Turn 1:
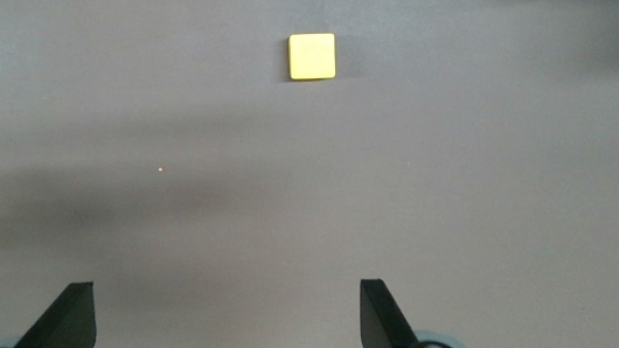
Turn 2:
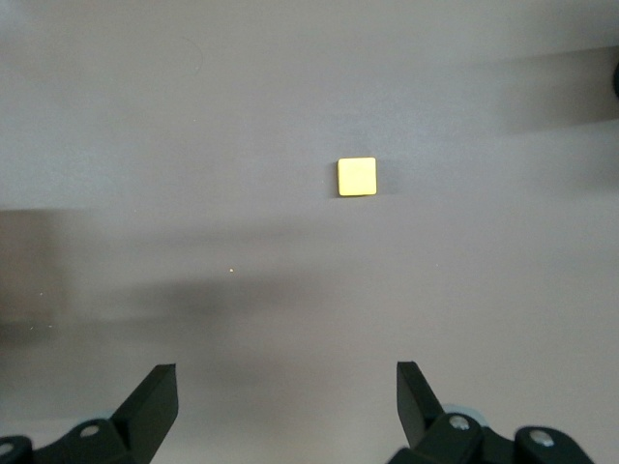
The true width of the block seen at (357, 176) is 53 mm.
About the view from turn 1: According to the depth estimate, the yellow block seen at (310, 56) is 504 mm from the camera.
